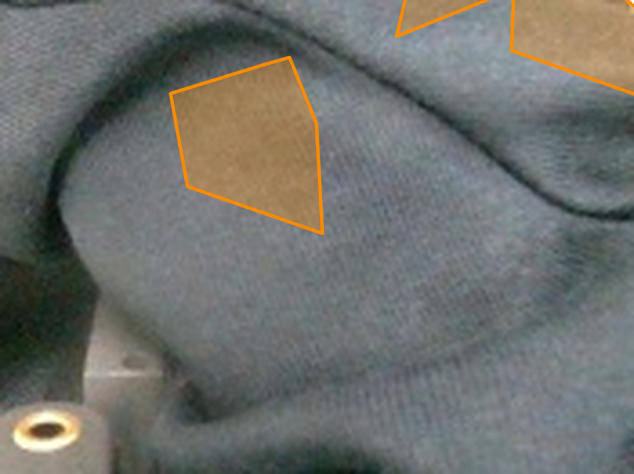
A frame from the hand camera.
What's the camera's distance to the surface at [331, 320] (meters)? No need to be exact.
0.07 metres

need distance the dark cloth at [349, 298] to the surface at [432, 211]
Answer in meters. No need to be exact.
0.01 metres

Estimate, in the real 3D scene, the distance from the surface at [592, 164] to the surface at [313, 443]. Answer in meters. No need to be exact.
0.04 metres

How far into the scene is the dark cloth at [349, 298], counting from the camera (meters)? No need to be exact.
0.07 metres

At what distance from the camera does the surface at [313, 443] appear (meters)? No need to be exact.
0.07 metres

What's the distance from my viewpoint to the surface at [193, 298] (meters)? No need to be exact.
0.08 metres

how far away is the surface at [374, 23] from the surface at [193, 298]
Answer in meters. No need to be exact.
0.03 metres

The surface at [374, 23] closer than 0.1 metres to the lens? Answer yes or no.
yes

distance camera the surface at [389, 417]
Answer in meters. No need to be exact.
0.07 metres

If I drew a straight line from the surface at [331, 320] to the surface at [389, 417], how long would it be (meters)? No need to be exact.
0.01 metres

